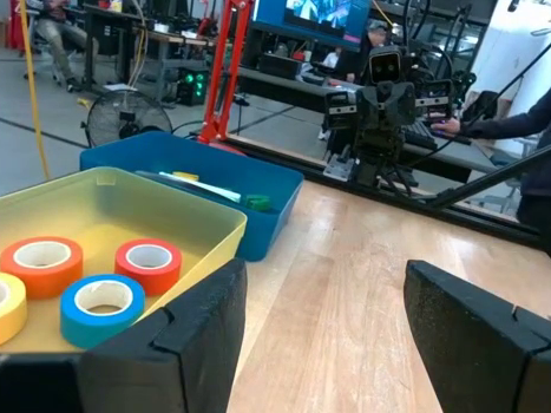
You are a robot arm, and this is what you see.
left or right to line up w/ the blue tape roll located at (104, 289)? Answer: left
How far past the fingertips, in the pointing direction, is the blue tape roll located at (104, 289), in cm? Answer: 16.9cm
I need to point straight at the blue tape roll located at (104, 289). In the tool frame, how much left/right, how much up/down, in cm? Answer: left: 15.9cm, then down: 11.5cm
